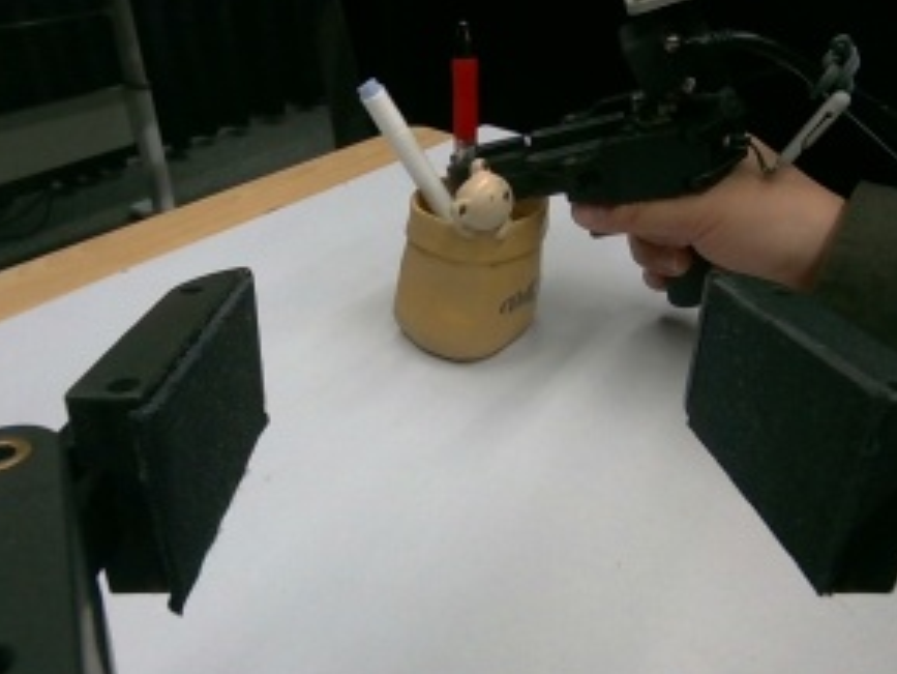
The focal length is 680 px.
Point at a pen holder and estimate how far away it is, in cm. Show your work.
Position in the image: (467, 284)
Opposite edges: (402, 275), (538, 279)
Span in pixels = √((538 - 402)² + (279 - 275)²) = 136 px
Physical span ≈ 7.2 cm
Distance = focal length × physical span / span in pixels = 680 × 7.2 / 136 = 36.0 cm
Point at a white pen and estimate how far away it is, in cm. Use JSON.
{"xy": [386, 113], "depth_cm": 34.5}
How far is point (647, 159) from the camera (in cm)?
30.6
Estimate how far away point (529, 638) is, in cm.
23.6
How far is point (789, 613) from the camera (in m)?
0.243
